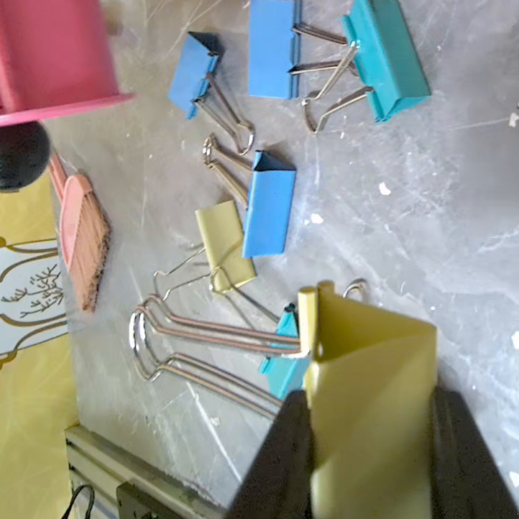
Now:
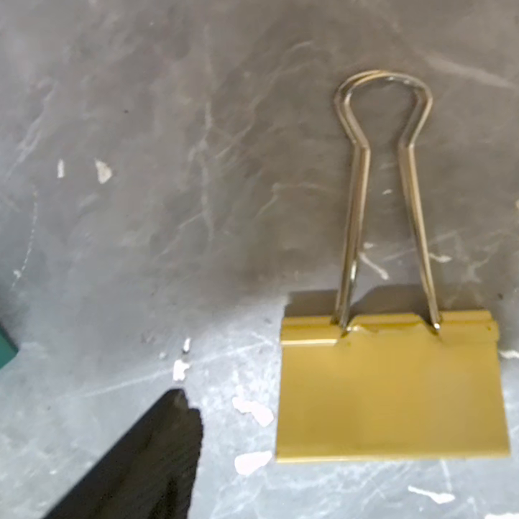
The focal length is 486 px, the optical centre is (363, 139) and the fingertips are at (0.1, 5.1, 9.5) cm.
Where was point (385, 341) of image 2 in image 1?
out of view
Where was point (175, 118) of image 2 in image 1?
out of view
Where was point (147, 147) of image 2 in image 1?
out of view
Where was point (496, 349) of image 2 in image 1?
out of view
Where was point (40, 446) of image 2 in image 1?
[431, 155]
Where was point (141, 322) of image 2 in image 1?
[496, 83]
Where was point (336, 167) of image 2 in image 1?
out of view
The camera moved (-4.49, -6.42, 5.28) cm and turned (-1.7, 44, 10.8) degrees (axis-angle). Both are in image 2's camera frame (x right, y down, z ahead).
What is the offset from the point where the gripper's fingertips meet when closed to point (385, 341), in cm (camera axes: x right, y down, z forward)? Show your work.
Same point in image 1: out of view, so can't triangulate
Depth ≈ 11.5 cm
Right of the camera ≈ 0.5 cm
Down from the camera ≈ 4.5 cm
Offset = (right, down, depth) - fingertips = (0.5, 4.5, 11.5) - (0.1, 5.1, 9.5) = (0.4, -0.6, 2.0) cm
Would the fingertips close on that exact spot? no
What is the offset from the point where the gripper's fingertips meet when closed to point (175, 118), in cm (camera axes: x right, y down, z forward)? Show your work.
Same point in image 1: out of view, so can't triangulate
Depth ≈ 11.2 cm
Right of the camera = (x - centre x) * depth / focal length = (175 - 363) * 11.2 / 486 = -4.3 cm
Down from the camera = (y - centre y) * depth / focal length = (118 - 139) * 11.2 / 486 = -0.5 cm
Offset = (right, down, depth) - fingertips = (-4.3, -0.5, 11.2) - (0.1, 5.1, 9.5) = (-4.4, -5.6, 1.7) cm
Would the fingertips close on that exact spot? no
